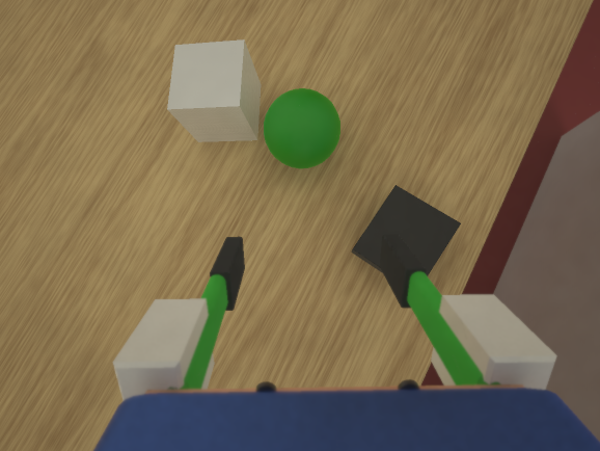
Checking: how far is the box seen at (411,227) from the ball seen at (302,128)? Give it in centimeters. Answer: 11.7
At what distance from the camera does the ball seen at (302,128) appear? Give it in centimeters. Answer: 24.3
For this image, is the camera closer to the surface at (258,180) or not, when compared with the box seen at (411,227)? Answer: no
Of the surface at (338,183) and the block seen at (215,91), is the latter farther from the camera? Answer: no
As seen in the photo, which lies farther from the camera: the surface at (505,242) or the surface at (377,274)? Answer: surface at (505,242)
